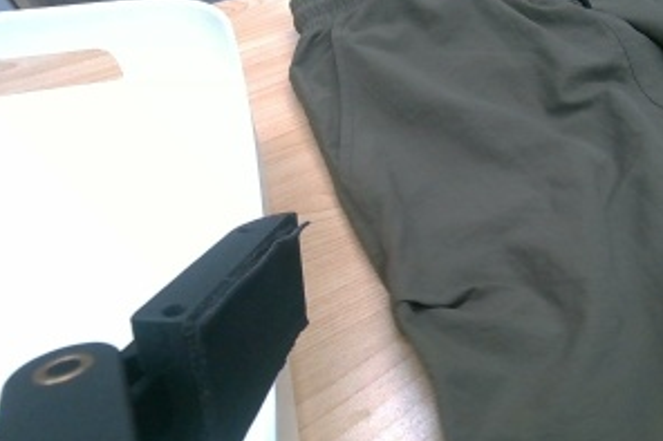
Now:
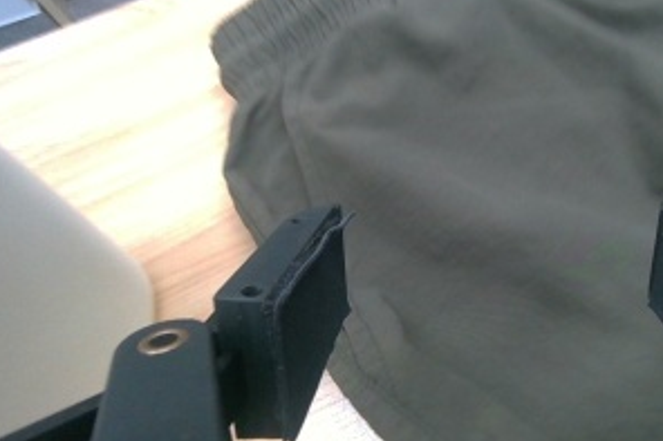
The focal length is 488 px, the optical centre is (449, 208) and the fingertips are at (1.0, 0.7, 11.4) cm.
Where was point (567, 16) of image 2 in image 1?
[509, 9]
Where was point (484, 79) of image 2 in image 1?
[455, 37]
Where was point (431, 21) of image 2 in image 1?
out of view
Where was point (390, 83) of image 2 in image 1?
[398, 29]
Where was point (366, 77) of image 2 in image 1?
[384, 24]
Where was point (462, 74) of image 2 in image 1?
[442, 32]
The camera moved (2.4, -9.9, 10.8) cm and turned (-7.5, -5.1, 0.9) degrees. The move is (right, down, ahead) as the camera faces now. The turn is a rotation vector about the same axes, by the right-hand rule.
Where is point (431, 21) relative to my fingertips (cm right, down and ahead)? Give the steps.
Match in image 1: out of view, so can't triangulate
Estimated depth ≈ 22.5 cm
Right of the camera = (x − centre x) × depth ÷ focal length = (431 − 449) × 22.5 ÷ 488 = -0.8 cm
Down from the camera = (y − centre y) × depth ÷ focal length = (21 − 208) × 22.5 ÷ 488 = -8.6 cm
From the fingertips = (right, down, depth) − fingertips = (-0.8, -8.6, 22.5) − (1.0, 0.7, 11.4) = (-1.8, -9.3, 11.1) cm
Between the fingers? no
